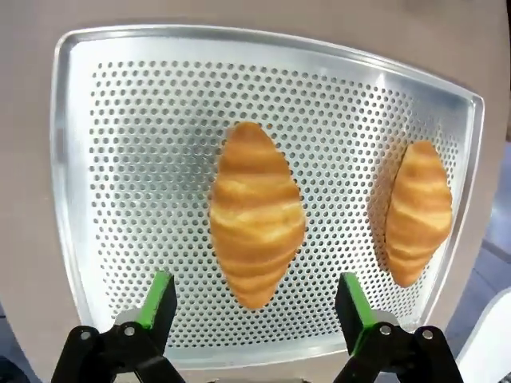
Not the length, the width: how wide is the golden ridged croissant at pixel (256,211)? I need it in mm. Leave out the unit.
65

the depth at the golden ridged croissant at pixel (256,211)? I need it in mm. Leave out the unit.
182

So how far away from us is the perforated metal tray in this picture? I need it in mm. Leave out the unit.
187

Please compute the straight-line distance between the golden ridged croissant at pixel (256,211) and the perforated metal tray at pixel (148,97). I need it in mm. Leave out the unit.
111

